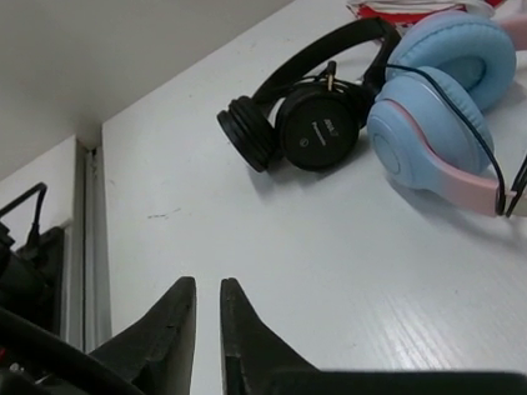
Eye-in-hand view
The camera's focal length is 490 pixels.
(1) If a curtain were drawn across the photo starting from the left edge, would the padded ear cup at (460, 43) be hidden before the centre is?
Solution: No
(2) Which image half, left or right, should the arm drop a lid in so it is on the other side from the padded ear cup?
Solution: Left
